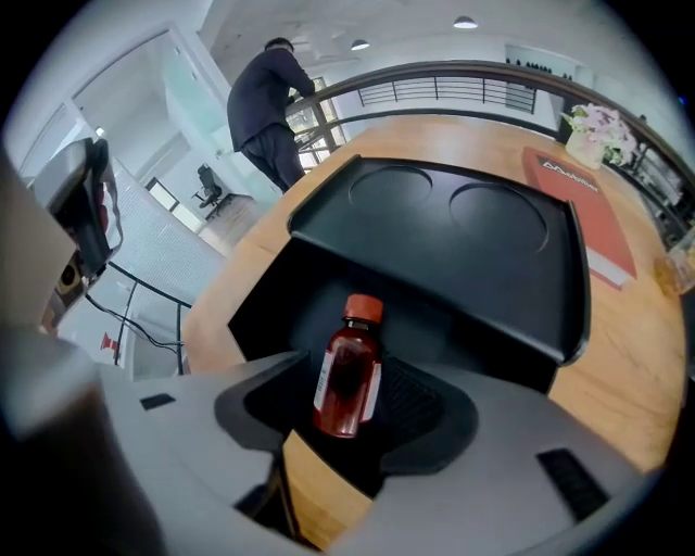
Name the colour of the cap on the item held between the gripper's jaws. orange-red
Report the point-to-point distance between the surface at (418, 169) and the surface at (308, 202). Roughly is fine. Don't use digits. Twelve centimetres.
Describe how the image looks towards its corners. dark, with fisheye vignetting
Please report the distance between the lens and the surface at (413, 240). Roughly is fine. Don't use digits. Eleven centimetres.
Report the point-to-point distance between the small brown bottle at (348, 375) and the surface at (494, 315). Roughly is fine. Don't use digits. Ten centimetres.
Quick one: depth of the open black box at (327, 288)? Roughly is fine. Don't use digits. Seventeen centimetres.
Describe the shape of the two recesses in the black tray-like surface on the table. round, like shallow circles
